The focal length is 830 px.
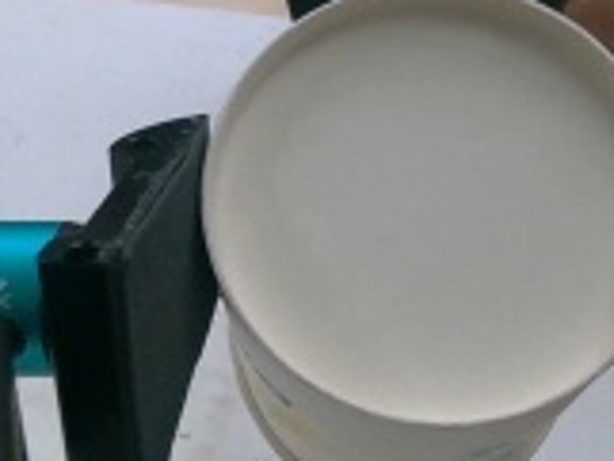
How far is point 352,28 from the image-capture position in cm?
9.1

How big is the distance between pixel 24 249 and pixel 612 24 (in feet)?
1.200

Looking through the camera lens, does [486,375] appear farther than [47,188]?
No

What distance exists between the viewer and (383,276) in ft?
0.281

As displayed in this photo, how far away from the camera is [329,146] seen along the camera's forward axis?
3.49 inches

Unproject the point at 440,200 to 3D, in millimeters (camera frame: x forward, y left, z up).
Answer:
(87, -14, 3)

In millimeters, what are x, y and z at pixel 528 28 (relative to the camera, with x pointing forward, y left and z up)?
(90, -25, 23)

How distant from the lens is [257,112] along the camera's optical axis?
0.089 metres

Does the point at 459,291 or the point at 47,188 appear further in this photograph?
the point at 47,188

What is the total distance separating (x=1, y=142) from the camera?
446 millimetres

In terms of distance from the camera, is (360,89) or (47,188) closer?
(360,89)

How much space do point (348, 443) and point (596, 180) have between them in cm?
3.8

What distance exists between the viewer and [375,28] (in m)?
0.091

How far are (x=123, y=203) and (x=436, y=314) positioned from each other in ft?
0.107

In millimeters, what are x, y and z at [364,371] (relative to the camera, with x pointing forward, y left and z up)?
(83, -6, -14)

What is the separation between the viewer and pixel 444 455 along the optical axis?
87 mm

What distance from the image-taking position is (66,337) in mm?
76

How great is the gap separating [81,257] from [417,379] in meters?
0.034

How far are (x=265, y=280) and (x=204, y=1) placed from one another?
2.000 feet

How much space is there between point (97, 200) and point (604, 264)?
349 mm

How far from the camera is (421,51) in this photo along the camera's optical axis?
0.296 feet
